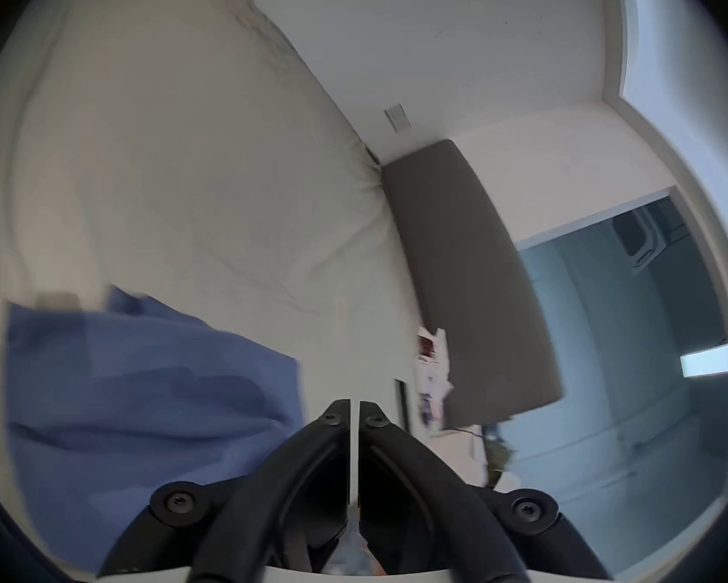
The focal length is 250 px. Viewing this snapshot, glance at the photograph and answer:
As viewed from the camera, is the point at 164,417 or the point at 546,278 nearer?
the point at 164,417

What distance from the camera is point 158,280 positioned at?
171 millimetres

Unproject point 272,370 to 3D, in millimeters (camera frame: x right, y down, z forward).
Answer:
(-101, 87, 254)

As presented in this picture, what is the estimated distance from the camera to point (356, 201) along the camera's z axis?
0.774 meters

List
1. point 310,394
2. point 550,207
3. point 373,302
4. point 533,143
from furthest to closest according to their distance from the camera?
point 533,143
point 550,207
point 373,302
point 310,394

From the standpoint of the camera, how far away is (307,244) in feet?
1.393

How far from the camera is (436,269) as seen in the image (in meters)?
1.082

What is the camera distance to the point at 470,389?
85.9 centimetres

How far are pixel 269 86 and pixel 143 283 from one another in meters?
0.591

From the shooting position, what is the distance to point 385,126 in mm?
1236

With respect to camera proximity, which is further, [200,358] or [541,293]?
[541,293]

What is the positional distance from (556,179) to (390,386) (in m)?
1.320

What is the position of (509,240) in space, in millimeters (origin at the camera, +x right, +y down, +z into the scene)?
(640, -224, 961)

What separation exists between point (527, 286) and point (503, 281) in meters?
0.103

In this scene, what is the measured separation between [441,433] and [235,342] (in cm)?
85.8

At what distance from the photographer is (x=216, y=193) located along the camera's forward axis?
25.9cm

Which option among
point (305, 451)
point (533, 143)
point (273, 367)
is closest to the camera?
point (305, 451)

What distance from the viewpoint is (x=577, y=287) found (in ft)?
10.791

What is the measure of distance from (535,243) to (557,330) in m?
3.409

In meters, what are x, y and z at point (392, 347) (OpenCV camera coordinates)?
(0.077, 0.148, 0.648)

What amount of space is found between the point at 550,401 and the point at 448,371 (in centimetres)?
43.1

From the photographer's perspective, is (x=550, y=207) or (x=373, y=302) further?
(x=550, y=207)

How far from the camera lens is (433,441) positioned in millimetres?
700
